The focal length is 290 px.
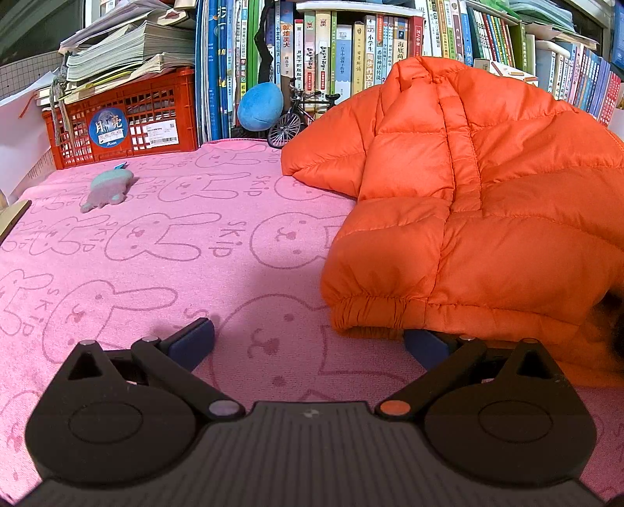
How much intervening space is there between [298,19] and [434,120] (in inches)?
13.21

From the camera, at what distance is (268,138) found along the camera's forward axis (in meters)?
0.413

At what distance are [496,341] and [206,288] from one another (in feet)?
0.538

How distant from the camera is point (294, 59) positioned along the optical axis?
15.01 inches

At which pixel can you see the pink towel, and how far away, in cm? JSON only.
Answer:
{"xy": [155, 250], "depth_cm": 20.6}

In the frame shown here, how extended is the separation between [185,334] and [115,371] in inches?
1.68

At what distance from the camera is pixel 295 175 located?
0.298 meters

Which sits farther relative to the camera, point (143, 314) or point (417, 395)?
point (143, 314)

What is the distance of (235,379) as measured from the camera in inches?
4.97

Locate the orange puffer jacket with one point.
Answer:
[468,203]

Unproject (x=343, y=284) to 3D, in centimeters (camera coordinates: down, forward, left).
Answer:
(1.5, 13.8, -1.5)

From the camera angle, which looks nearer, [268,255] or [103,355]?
[103,355]

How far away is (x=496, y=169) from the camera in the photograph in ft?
0.474

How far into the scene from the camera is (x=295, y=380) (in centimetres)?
12.7

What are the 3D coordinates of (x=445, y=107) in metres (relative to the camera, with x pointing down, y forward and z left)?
(-0.102, 0.171, -0.094)

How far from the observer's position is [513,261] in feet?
0.339

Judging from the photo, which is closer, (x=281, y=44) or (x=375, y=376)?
(x=375, y=376)

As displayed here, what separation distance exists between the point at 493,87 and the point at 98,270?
331 mm

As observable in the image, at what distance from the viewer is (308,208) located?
25.7cm
